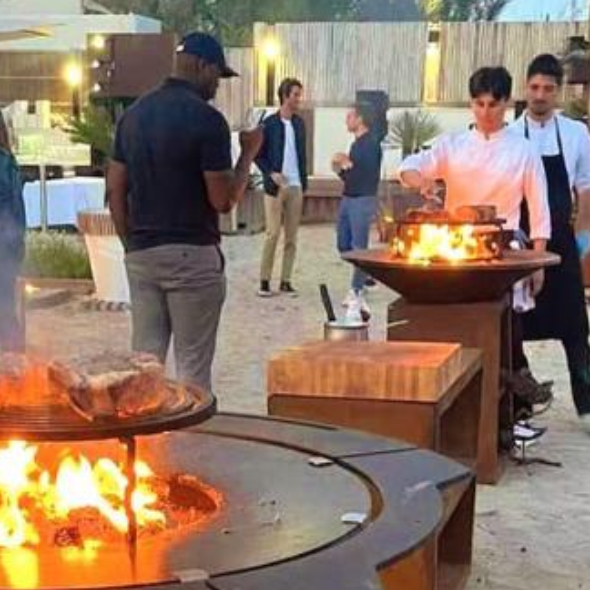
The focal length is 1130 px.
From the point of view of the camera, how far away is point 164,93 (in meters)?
4.21

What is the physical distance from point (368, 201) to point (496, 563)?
5804mm

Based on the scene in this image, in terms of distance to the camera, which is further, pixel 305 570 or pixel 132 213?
pixel 132 213

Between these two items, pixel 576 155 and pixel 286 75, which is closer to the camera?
pixel 576 155

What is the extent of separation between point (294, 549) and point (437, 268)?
110 inches

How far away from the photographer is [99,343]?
786 cm

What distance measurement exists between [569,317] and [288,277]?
5.06 meters

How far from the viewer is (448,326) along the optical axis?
4.81m

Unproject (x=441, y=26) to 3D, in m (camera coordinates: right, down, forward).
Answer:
(2.33, -4.27, 17.97)

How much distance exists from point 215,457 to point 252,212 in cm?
1266

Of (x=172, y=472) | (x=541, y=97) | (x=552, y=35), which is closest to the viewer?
(x=172, y=472)

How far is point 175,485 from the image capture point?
7.21 ft

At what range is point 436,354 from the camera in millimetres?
3809

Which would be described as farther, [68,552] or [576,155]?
[576,155]

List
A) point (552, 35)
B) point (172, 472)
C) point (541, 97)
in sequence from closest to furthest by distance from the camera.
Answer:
point (172, 472)
point (541, 97)
point (552, 35)

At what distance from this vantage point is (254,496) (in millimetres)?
2115

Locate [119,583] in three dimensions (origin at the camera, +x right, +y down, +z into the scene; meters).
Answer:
(-0.26, 0.43, 1.67)

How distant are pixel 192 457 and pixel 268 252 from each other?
7822mm

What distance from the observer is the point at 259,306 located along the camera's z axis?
9.50 metres

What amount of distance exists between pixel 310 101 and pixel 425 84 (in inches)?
74.8

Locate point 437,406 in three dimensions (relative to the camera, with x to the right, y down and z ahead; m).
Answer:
(0.45, 0.35, 3.57)

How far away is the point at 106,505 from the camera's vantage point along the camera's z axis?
201 centimetres

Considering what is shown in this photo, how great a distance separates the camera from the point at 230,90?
63.0ft
